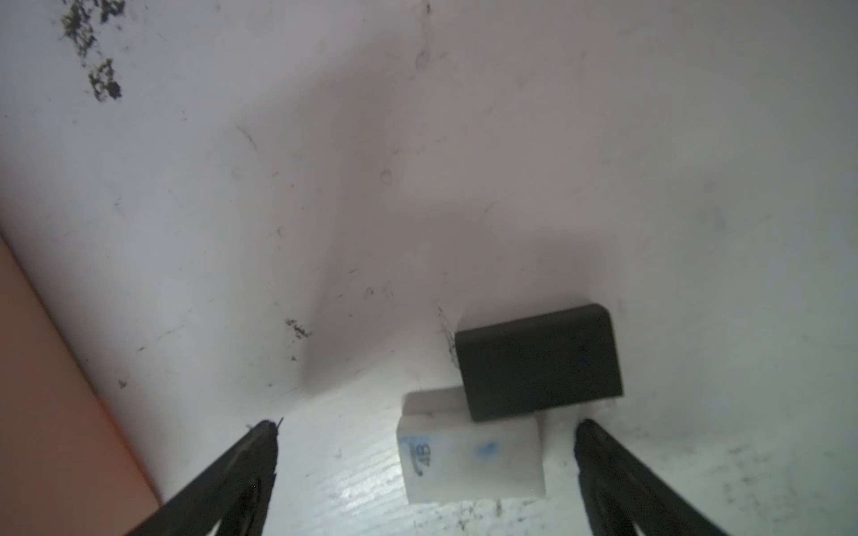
Range to the white rectangular rubber eraser?
[A] 18.1 cm [B] 9.4 cm
[B] 9.4 cm
Range to the white table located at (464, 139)?
[A] 9.2 cm [B] 4.7 cm
[A] 9.2 cm
wondering how long the white rectangular rubber eraser is
[A] 9.1 cm [B] 4.4 cm
[B] 4.4 cm
